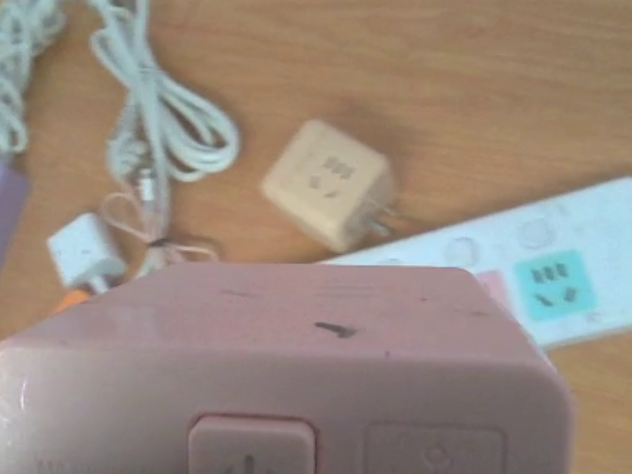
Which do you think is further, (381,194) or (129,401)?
(381,194)

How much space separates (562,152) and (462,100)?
7.1 centimetres

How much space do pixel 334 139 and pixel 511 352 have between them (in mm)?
331

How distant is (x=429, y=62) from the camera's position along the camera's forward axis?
451 mm

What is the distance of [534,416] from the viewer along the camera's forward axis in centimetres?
6.2

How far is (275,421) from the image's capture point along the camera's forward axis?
6.3 centimetres

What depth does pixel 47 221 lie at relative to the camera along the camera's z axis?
488 mm

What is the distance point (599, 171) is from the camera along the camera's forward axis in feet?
1.32

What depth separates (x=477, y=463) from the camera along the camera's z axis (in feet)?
0.20

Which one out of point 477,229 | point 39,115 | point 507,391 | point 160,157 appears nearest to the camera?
point 507,391

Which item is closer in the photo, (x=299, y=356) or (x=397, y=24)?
(x=299, y=356)

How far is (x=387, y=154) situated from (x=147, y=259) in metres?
0.18

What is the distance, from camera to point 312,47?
0.48 meters

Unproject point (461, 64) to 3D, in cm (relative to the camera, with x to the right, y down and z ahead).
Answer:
(9.5, -11.3, 44.6)

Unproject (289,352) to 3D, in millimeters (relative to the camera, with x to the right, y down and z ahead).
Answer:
(-3, 11, 63)

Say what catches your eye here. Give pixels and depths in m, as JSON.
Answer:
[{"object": "pink cube", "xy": [277, 446], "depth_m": 0.062}]

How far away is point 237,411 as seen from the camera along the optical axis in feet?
0.21
